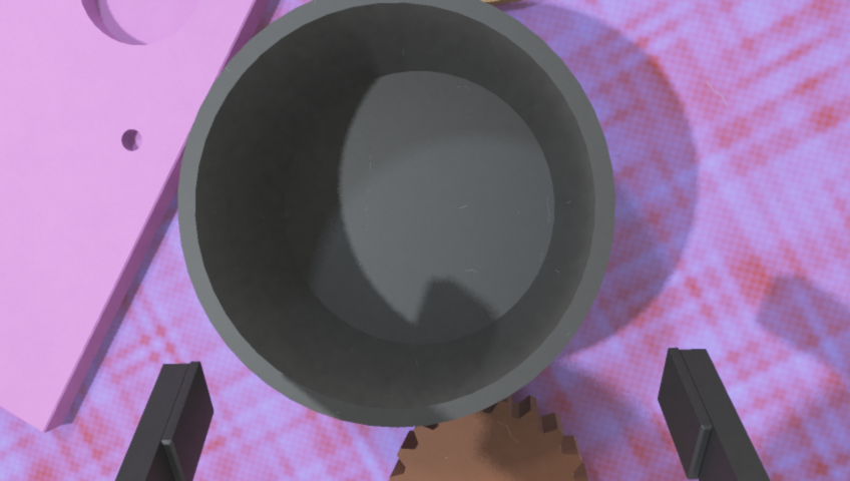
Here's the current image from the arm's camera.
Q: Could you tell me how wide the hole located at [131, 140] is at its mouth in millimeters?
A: 7
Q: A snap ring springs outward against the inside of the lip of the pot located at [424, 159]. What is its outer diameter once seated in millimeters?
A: 93
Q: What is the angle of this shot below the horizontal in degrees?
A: 82
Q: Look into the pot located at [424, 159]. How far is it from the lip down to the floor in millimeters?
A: 46
